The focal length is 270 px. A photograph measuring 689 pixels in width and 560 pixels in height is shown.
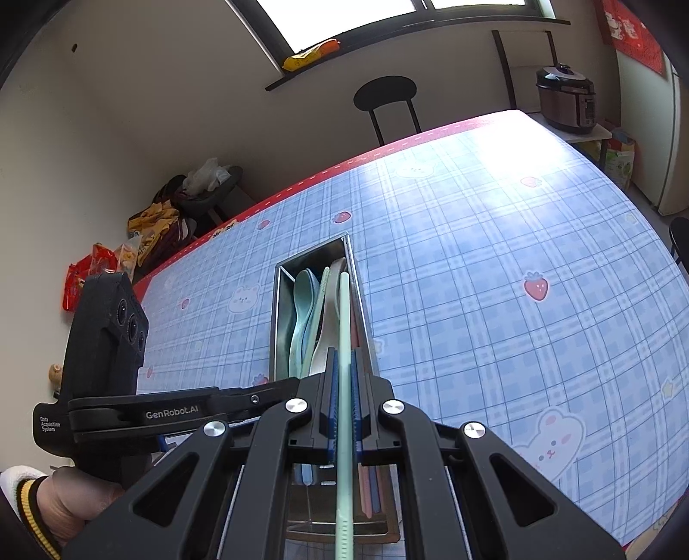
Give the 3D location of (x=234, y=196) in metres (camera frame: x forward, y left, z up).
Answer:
(1.207, 0.541, 0.454)

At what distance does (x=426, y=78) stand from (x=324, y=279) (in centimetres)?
111.5

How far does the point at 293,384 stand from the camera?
161mm

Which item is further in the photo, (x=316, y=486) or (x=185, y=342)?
(x=185, y=342)

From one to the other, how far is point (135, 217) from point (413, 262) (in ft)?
4.081

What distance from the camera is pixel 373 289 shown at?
10.94 inches

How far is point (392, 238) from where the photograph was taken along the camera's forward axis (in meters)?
0.309

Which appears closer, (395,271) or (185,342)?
(395,271)

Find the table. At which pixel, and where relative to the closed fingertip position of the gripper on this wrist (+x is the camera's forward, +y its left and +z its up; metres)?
(495, 267), offset (0.095, -0.147, 0.055)

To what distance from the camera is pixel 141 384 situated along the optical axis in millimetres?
395

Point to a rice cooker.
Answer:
(566, 97)

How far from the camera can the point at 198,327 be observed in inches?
15.54

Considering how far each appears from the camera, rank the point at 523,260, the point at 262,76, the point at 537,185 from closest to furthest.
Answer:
the point at 523,260
the point at 537,185
the point at 262,76

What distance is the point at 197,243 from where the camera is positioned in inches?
24.29

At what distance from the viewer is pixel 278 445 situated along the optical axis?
0.203ft

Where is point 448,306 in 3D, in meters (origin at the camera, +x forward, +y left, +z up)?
(0.227, -0.097, -0.018)

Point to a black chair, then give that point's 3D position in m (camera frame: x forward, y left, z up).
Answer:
(386, 97), at (0.789, -0.163, 0.698)

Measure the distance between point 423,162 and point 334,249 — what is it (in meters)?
0.221

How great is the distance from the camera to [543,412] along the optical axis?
5.42 inches

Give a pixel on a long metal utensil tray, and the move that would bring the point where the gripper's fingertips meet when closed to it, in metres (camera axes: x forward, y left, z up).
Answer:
[276, 328], offset (0.124, 0.066, -0.004)

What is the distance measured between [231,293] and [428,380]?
32.7cm
